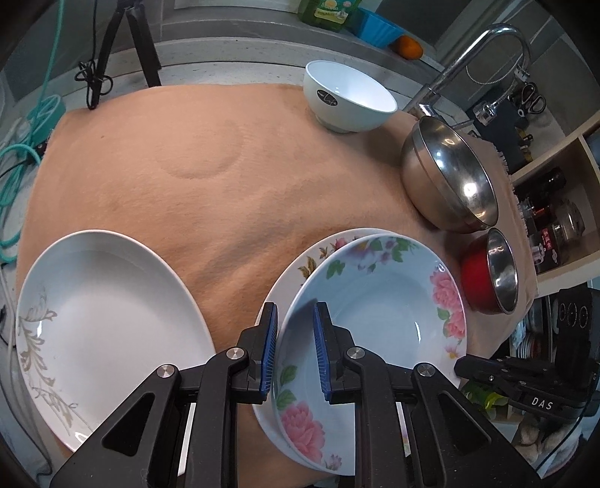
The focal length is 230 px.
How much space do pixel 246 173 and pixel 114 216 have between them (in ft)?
0.39

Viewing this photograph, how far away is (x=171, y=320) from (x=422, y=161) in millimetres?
239

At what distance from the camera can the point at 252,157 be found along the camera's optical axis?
193 millimetres

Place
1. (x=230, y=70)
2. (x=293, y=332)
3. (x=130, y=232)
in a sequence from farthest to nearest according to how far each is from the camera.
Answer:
(x=230, y=70), (x=130, y=232), (x=293, y=332)

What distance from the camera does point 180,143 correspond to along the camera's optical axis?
177mm

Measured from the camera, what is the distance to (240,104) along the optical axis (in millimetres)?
212

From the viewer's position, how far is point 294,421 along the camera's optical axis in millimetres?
104

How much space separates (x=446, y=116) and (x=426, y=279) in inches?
24.59

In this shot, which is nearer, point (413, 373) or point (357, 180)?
point (413, 373)

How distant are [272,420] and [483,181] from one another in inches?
13.42

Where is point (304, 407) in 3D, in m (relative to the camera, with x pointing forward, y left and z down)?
(0.113, -0.005, 0.093)

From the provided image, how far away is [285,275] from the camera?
0.14 metres

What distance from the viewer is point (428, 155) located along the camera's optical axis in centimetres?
17.0

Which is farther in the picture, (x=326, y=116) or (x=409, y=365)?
(x=326, y=116)

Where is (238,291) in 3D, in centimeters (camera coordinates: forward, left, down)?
(15.6, 4.0, 2.9)

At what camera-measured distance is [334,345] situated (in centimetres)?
8.5

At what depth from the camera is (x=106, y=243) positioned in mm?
113
